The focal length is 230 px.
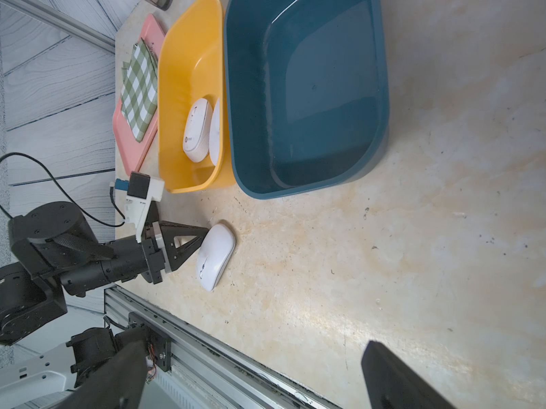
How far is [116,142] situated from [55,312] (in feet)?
1.53

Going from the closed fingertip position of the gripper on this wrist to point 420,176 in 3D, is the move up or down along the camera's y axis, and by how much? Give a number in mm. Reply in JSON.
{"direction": "up", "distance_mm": 78}

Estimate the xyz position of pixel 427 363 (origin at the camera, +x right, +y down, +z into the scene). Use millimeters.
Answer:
(135, 131, 207)

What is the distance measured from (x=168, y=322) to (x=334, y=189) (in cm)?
43.1

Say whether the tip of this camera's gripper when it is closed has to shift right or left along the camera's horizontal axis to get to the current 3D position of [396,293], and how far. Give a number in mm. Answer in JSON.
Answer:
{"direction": "right", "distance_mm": 122}

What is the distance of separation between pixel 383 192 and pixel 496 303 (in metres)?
0.11

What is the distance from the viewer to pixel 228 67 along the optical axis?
0.27 metres

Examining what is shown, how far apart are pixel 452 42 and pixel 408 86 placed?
3.8cm

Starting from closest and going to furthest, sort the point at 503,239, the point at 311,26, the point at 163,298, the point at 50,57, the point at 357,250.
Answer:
1. the point at 503,239
2. the point at 357,250
3. the point at 311,26
4. the point at 163,298
5. the point at 50,57

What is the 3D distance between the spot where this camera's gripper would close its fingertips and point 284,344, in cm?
23.4

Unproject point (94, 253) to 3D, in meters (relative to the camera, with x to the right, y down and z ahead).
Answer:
(-0.224, 0.057, 0.268)

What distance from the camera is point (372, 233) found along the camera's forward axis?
0.777 ft

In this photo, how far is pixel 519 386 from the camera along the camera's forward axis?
0.18 metres

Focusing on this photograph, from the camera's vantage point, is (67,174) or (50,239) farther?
(67,174)

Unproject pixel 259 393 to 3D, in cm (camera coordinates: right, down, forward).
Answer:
(-1.9, 24.9, 31.2)

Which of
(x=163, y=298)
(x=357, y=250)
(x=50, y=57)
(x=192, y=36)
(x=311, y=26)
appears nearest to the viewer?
(x=357, y=250)

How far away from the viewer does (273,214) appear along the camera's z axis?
0.31 meters

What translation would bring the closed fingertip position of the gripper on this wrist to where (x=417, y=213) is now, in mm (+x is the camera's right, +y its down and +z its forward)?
(134, -46, 123)

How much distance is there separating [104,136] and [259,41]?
0.61 metres

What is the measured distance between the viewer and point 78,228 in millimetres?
247

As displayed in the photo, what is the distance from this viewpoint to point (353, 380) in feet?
0.80

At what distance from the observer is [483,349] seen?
7.38 inches

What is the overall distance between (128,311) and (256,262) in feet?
1.50

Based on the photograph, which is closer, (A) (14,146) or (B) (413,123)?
(B) (413,123)

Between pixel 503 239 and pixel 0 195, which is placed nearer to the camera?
pixel 503 239

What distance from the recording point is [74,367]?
13.96 inches

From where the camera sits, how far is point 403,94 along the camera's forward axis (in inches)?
8.87
